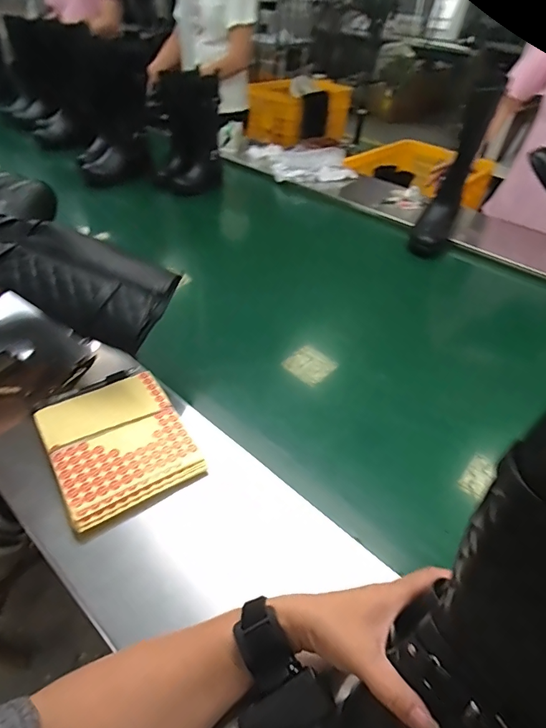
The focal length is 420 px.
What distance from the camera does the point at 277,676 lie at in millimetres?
330

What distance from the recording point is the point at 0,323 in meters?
0.813

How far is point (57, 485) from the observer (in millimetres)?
482

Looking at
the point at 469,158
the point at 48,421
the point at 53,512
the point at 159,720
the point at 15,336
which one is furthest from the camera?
the point at 469,158

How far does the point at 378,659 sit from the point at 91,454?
37.4cm

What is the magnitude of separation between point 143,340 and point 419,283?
1074mm

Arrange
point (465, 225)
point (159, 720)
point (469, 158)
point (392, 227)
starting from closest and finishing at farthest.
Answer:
point (159, 720) < point (469, 158) < point (392, 227) < point (465, 225)

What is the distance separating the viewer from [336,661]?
1.008ft

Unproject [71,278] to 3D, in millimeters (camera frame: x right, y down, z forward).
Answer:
(-275, -117, 571)

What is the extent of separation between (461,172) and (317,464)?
33.14 inches

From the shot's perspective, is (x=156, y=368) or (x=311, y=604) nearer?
(x=311, y=604)

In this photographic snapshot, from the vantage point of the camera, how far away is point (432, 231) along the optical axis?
1118 mm

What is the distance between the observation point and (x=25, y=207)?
71.1 centimetres

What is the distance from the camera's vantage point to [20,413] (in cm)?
62.4

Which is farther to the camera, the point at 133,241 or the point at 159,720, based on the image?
the point at 133,241

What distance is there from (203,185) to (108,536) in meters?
1.190

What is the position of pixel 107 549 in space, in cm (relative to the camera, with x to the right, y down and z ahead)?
(-17.9, 20.1, 45.3)

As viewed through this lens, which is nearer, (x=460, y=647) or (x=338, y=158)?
(x=460, y=647)

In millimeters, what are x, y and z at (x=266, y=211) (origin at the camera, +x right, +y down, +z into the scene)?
(-24, -557, 1527)

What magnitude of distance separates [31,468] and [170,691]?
1.034 ft

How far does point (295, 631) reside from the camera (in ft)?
1.077

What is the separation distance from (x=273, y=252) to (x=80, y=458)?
125.5 cm

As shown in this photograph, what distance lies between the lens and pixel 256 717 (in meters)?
0.319
